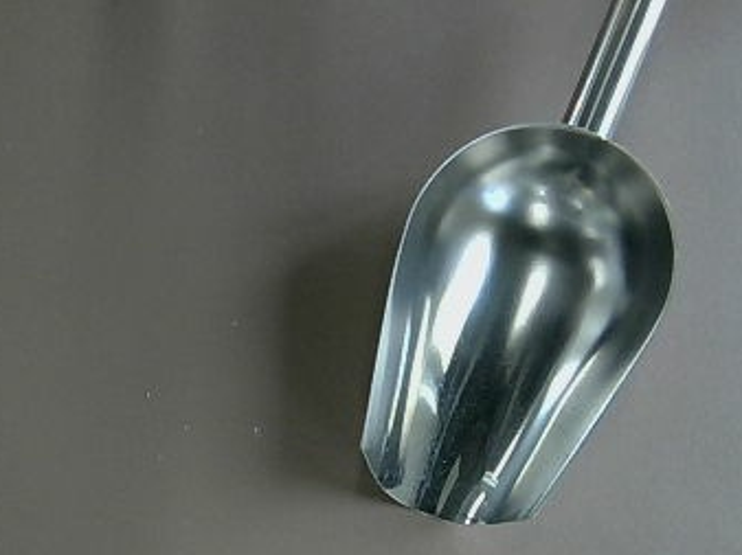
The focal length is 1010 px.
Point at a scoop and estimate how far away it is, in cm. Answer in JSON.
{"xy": [532, 270], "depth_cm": 38.7}
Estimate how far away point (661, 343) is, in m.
0.405
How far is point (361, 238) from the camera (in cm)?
40.3
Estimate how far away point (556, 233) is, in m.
0.385
